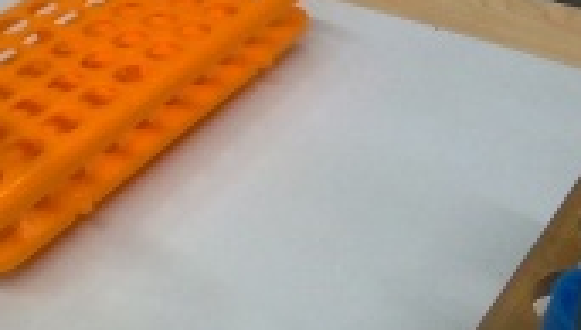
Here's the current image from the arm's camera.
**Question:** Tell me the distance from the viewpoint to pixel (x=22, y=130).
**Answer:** Around 30.3 cm.

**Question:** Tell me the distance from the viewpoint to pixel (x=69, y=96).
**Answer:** Around 32.1 cm.

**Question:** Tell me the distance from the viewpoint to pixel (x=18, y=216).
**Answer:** Around 28.2 cm.

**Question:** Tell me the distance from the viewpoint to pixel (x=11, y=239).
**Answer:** Around 29.0 cm.

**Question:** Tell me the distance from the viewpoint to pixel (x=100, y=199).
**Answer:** Around 32.0 cm.

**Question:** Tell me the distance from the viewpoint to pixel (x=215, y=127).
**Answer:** Around 38.1 cm.

